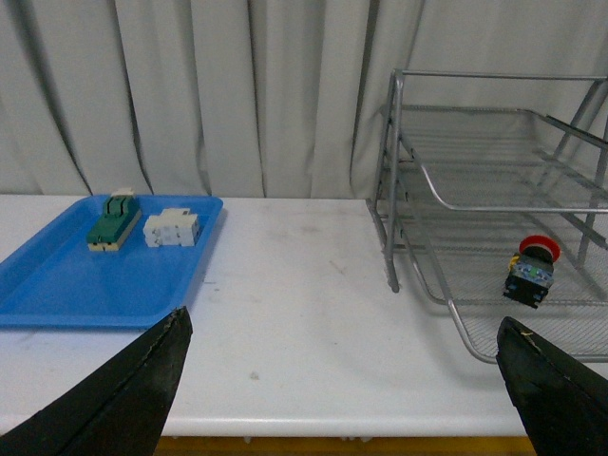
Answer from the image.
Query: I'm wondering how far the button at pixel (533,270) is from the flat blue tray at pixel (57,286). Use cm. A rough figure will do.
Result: 59
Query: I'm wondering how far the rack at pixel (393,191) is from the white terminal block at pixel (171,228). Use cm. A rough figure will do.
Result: 35
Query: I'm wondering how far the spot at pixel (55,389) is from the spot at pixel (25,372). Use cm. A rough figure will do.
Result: 5
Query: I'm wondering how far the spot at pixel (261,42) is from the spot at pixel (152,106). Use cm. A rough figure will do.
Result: 22
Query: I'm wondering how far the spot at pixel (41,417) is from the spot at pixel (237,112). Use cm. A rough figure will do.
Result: 65
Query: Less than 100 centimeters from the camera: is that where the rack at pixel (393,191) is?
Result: yes
